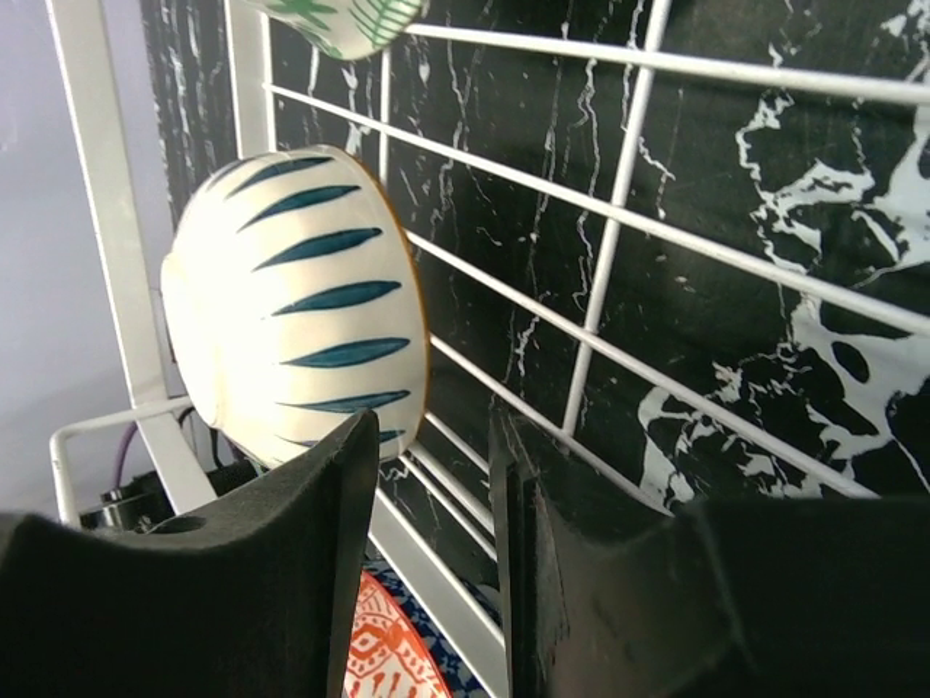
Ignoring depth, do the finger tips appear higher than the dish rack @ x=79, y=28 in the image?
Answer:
no
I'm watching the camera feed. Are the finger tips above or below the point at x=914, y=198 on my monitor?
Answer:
below
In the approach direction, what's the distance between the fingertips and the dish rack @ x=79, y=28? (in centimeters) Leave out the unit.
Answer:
10.1
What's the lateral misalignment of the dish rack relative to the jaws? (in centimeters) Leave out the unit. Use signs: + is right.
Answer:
-10.5
